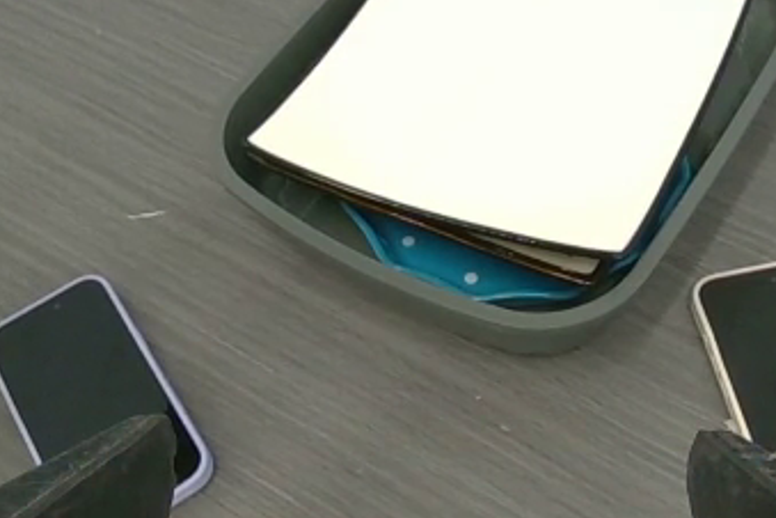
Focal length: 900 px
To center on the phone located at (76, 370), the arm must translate left.
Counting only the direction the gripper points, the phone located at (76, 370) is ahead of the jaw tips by 21.0 cm.
